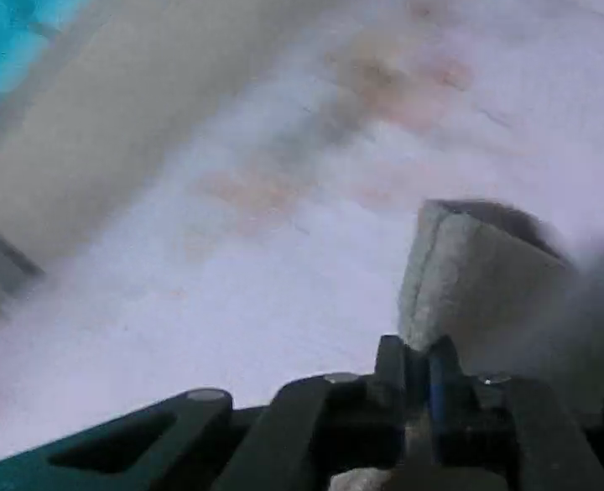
Which one is deeper in the image, the spot at <576, 48> or the spot at <17, 275>?
spot at <17, 275>
Which one is deeper in the image, the spot at <165, 157> or the spot at <28, 467>?
spot at <165, 157>
Which one is deeper in the image, the spot at <486, 122> or the spot at <115, 52>?
spot at <115, 52>
What's the depth to the spot at <6, 382>? In metres, please. Just the number.
1.24
How far is the spot at <17, 275> to the spot at <486, 122>? In metres, please. Just the number.
1.90
how far between the spot at <115, 52> and the spot at <165, 157>
In metres, please. Just the number.
0.36
What's the length of the vector from the spot at <6, 382> to the spot at <576, 48>? In metres, please. Just the number.
1.26
